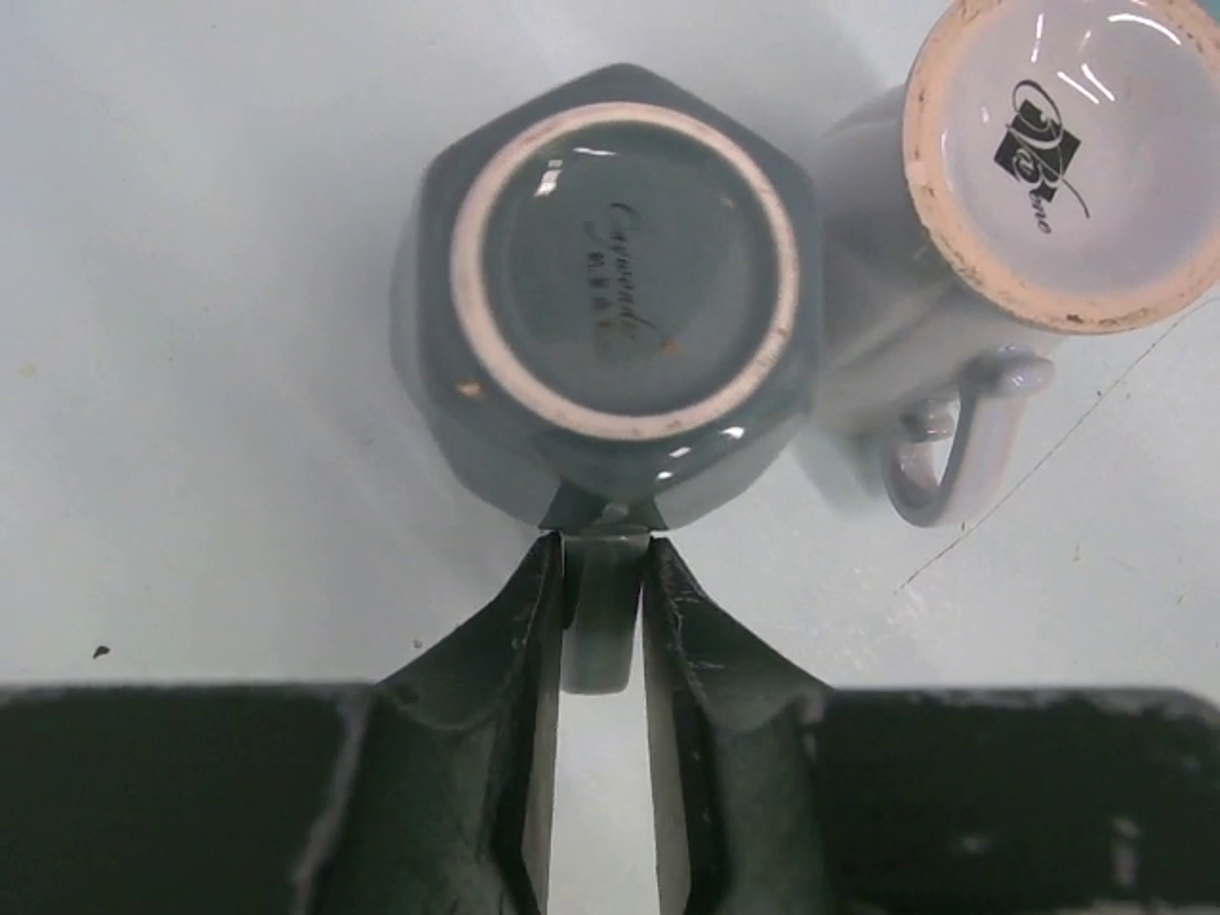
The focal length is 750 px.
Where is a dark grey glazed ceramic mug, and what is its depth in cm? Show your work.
Location: (605, 286)
Edge pixels: (447, 462), (820, 265)
Size in the image = sqrt((820 - 447)**2 + (462 - 265)**2) = 422 px
Actual size ~ 6.0 cm
Depth = focal length * actual size / size in the image = 750 * 6.0 / 422 = 10.7 cm
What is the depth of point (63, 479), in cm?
19.5
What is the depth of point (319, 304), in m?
0.20
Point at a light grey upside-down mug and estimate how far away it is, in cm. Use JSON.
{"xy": [1058, 153], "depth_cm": 12.9}
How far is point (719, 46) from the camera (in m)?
0.21
